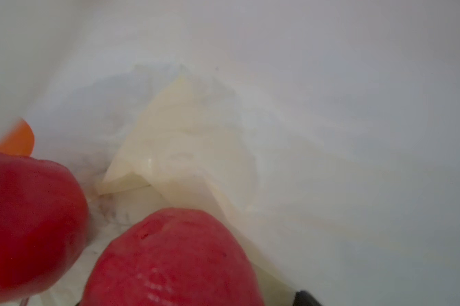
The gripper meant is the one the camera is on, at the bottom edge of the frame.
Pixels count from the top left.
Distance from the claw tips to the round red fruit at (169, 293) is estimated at 3.7 centimeters.
